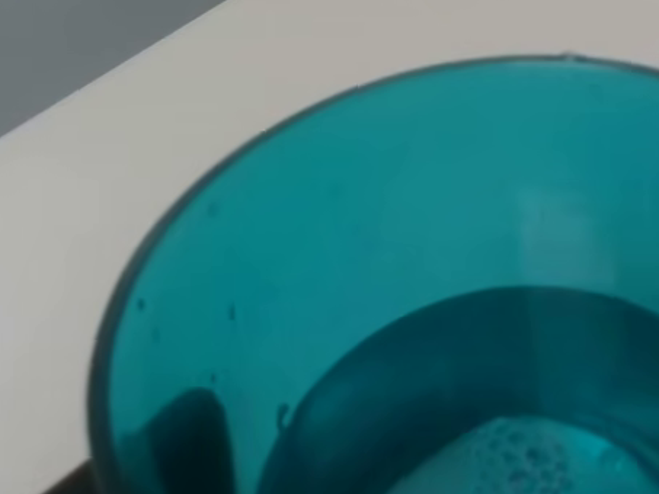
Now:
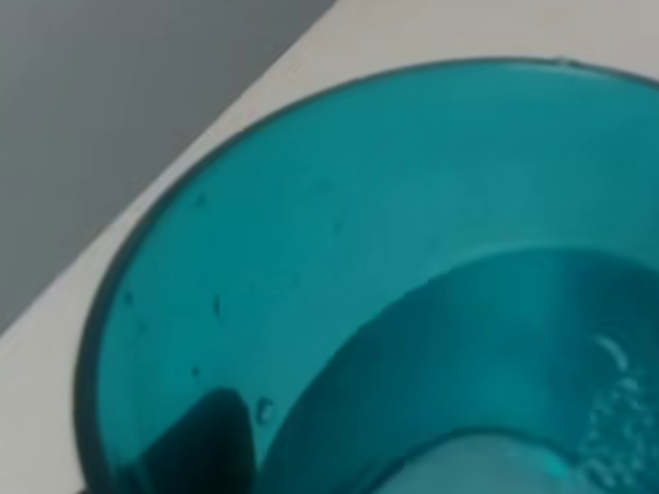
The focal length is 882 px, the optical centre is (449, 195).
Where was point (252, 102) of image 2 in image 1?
out of view
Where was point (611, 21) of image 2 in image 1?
out of view
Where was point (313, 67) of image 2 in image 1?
out of view
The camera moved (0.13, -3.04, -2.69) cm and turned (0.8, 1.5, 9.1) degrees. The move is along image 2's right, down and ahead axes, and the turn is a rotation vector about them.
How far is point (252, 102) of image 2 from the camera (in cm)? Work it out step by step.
Match in image 1: out of view, so can't triangulate
Depth by eye ≈ 35.2 cm
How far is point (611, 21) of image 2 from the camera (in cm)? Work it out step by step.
Match in image 1: out of view, so can't triangulate
Depth by eye ≈ 32.9 cm
